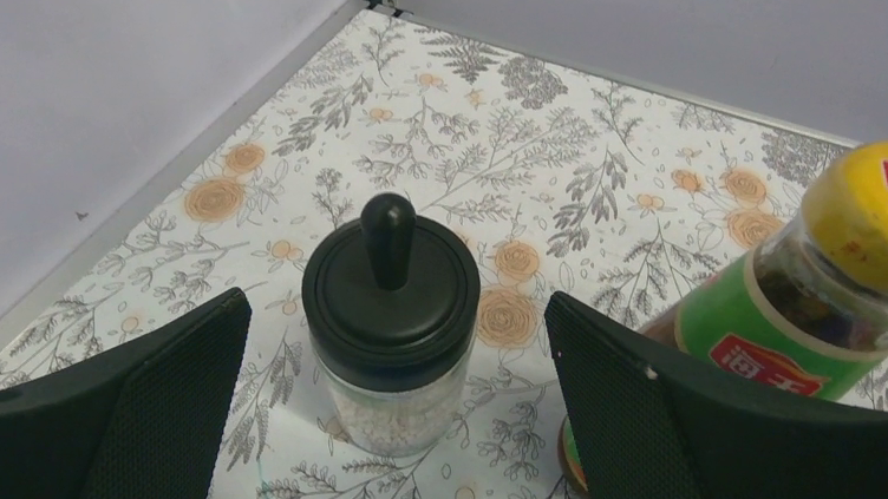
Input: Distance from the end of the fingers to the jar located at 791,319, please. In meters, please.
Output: 0.095 meters
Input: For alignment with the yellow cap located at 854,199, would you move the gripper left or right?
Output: Right
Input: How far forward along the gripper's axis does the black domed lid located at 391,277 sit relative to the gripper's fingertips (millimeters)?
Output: 12 millimeters
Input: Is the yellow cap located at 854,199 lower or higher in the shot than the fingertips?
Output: Higher
